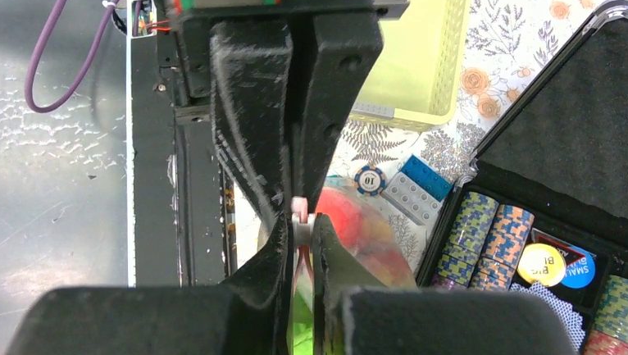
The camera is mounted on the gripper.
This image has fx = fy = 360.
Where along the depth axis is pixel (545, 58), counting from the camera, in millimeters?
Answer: Around 486 millimeters.
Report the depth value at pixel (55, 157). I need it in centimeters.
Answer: Roughly 48.1 centimeters.
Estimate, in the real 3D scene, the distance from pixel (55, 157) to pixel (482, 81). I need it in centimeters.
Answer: They're about 59.7 centimeters apart.
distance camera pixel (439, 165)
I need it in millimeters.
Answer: I'd say 469 millimeters.
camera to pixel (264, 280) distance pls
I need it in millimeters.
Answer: Roughly 79 millimeters from the viewpoint.
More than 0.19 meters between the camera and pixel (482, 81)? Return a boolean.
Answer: True
